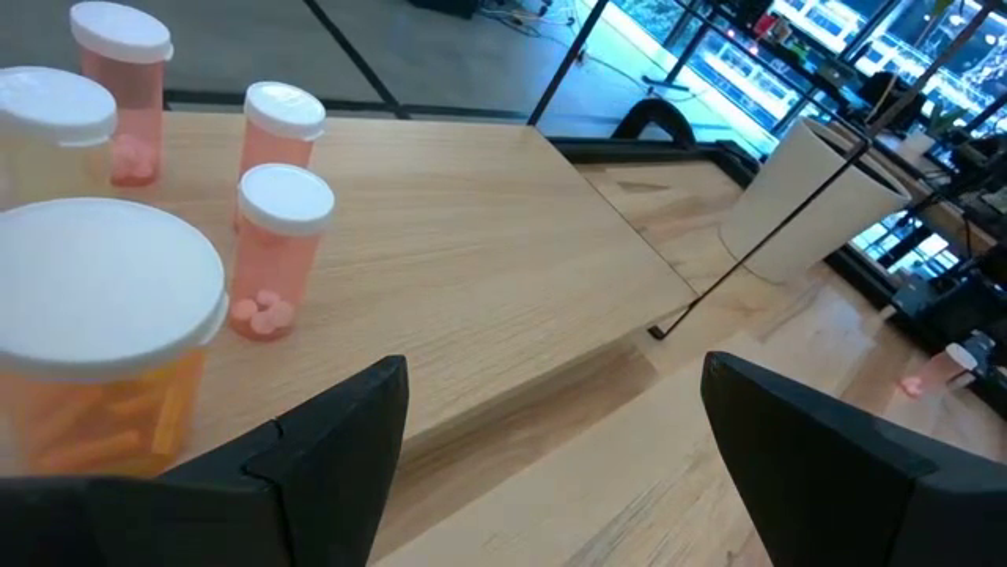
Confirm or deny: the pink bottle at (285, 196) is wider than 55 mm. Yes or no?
No
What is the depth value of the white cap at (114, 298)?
It's 10.0 cm away.
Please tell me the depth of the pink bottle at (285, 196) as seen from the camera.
15.1 cm, roughly.
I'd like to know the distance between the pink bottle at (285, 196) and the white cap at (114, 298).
About 6.0 cm apart.
